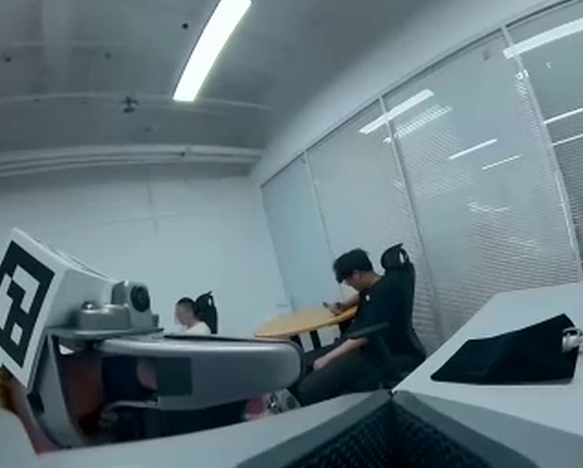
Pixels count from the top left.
> Can you tell how far pixel <448, 178> is from the camera? Report lengths in meters.
1.72 m
> Which has the larger depth value, pixel <552, 92> or pixel <222, 175>?
Pixel <222, 175>
> Work out whether pixel <444, 316> or pixel <319, 10> is the more distant one.
Pixel <319, 10>
> Given 2 m, is pixel <523, 285> nearer the camera than that?
Yes
> Can you tell how far pixel <358, 197> is from the camera? Report lengths in meters.
2.45 m
